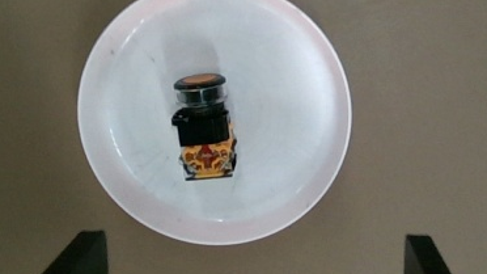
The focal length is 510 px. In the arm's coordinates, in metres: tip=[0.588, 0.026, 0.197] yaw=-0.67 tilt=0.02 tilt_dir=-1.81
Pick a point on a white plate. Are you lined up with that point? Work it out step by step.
White plate: pixel (231, 28)
Where the gripper would land: (272, 112)
Gap right in the picture ≈ -0.028 m
Gap up in the picture ≈ 0.057 m
Picture right, in the arm's axes = (cos(yaw), sin(yaw)) = (cos(-0.67), sin(-0.67)) = (0.784, -0.621)
Picture up, in the arm's axes = (-sin(yaw), cos(yaw)) = (0.621, 0.784)
Move = gap right * picture right + gap up * picture up = -0.028 * (0.784, -0.621) + 0.057 * (0.621, 0.784) = (0.013, 0.062) m
Goal = tip + move = (0.588, 0.026) + (0.013, 0.062) = (0.601, 0.088) m
Length of the move = sqrt(0.013^2 + 0.062^2) = 0.063 m
Lined up (within 0.02 m)? 0.063 >= 0.02, so no
